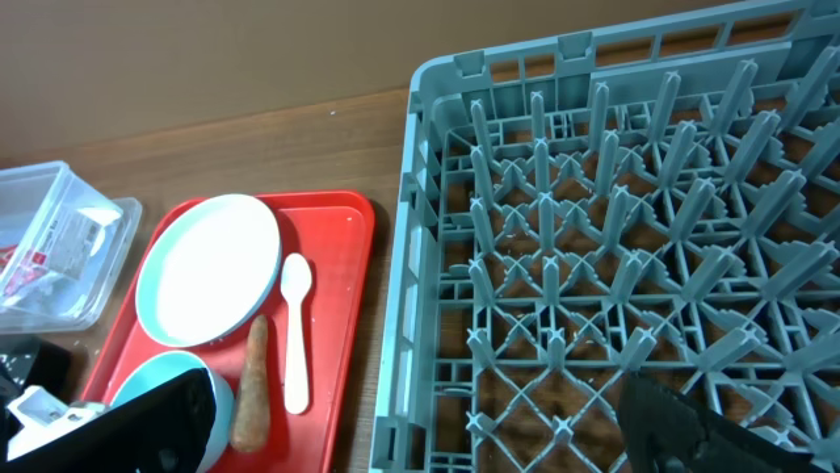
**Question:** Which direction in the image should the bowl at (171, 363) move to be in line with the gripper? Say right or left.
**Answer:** Right.

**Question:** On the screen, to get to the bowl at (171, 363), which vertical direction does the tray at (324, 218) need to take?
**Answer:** Down.

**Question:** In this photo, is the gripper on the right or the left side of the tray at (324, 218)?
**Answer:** Right.

